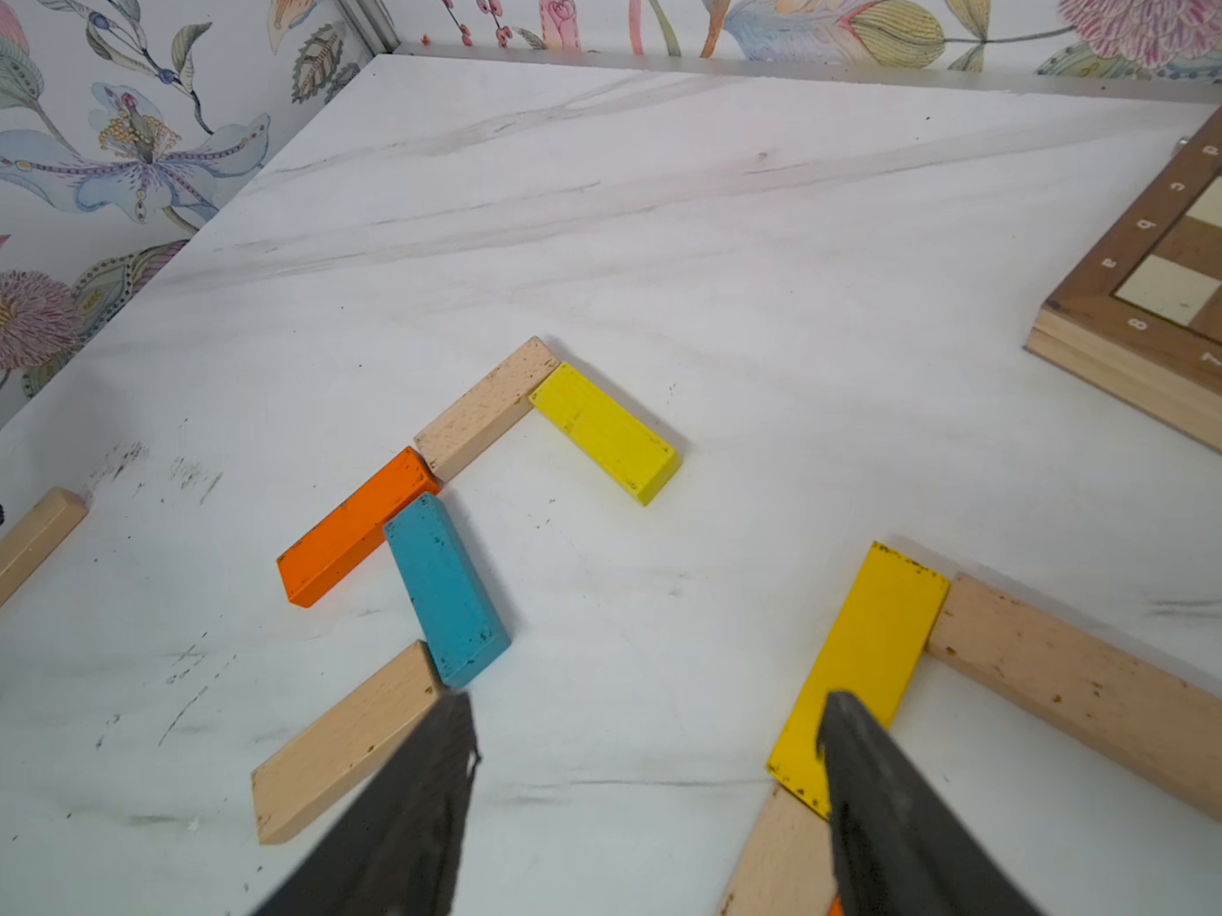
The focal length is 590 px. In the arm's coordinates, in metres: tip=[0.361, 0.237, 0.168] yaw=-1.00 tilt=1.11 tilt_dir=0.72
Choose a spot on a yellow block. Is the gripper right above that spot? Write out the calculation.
Yellow block: at (879, 635)
Where the gripper would land: (757, 799)
Error right in the picture ≈ 0.053 m
Error up in the picture ≈ 0.047 m
Picture right, in the arm's axes = (cos(yaw), sin(yaw)) = (cos(-1.00), sin(-1.00)) = (0.540, -0.841)
Picture up, in the arm's axes = (-sin(yaw), cos(yaw)) = (0.841, 0.540)
Move = error right × picture right + error up × picture up = 0.053 × (0.540, -0.841) + 0.047 × (0.841, 0.540) = (0.068, -0.019) m
Target = tip + move = (0.361, 0.237) + (0.068, -0.019) = (0.429, 0.218) m
Length of the move = √(0.068² + (-0.019)²) = 0.071 m
Lined up (within 0.02 m)? 0.071 ≥ 0.02, so no
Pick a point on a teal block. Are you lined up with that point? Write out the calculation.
Teal block: at (464, 628)
Where the gripper would land: (757, 799)
Error right in the picture ≈ -0.123 m
Error up in the picture ≈ 0.061 m
Picture right, in the arm's axes = (cos(yaw), sin(yaw)) = (cos(-1.00), sin(-1.00)) = (0.540, -0.841)
Picture up, in the arm's axes = (-sin(yaw), cos(yaw)) = (0.841, 0.540)
Move = error right × picture right + error up × picture up = -0.123 × (0.540, -0.841) + 0.061 × (0.841, 0.540) = (-0.015, 0.136) m
Target = tip + move = (0.361, 0.237) + (-0.015, 0.136) = (0.346, 0.373) m
Length of the move = √((-0.015)² + 0.136²) = 0.137 m
Lined up (within 0.02 m)? 0.137 ≥ 0.02, so no
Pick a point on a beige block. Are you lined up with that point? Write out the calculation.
Beige block: at (353, 737)
Where the gripper would land: (757, 799)
Error right in the picture ≈ -0.169 m
Error up in the picture ≈ 0.020 m
Picture right, in the arm's axes = (cos(yaw), sin(yaw)) = (cos(-1.00), sin(-1.00)) = (0.540, -0.841)
Picture up, in the arm's axes = (-sin(yaw), cos(yaw)) = (0.841, 0.540)
Move = error right × picture right + error up × picture up = -0.169 × (0.540, -0.841) + 0.020 × (0.841, 0.540) = (-0.074, 0.153) m
Target = tip + move = (0.361, 0.237) + (-0.074, 0.153) = (0.287, 0.390) m
Length of the move = √((-0.074)² + 0.153²) = 0.170 m
Lined up (within 0.02 m)? 0.170 ≥ 0.02, so no
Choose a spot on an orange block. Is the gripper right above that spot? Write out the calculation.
Orange block: at (347, 536)
Where the gripper would land: (757, 799)
Error right in the picture ≈ -0.201 m
Error up in the picture ≈ 0.109 m
Picture right, in the arm's axes = (cos(yaw), sin(yaw)) = (cos(-1.00), sin(-1.00)) = (0.540, -0.841)
Picture up, in the arm's axes = (-sin(yaw), cos(yaw)) = (0.841, 0.540)
Move = error right × picture right + error up × picture up = -0.201 × (0.540, -0.841) + 0.109 × (0.841, 0.540) = (-0.017, 0.228) m
Target = tip + move = (0.361, 0.237) + (-0.017, 0.228) = (0.344, 0.465) m
Length of the move = √((-0.017)² + 0.228²) = 0.229 m
Lined up (within 0.02 m)? 0.229 ≥ 0.02, so no
